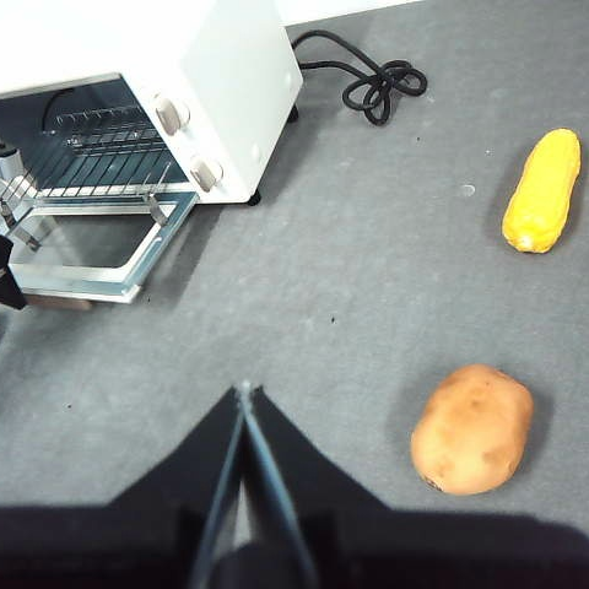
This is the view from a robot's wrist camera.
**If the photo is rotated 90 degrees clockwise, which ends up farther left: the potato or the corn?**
the potato

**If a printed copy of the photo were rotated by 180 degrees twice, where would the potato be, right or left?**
right

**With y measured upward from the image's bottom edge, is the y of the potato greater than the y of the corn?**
no

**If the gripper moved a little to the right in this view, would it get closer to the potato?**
yes

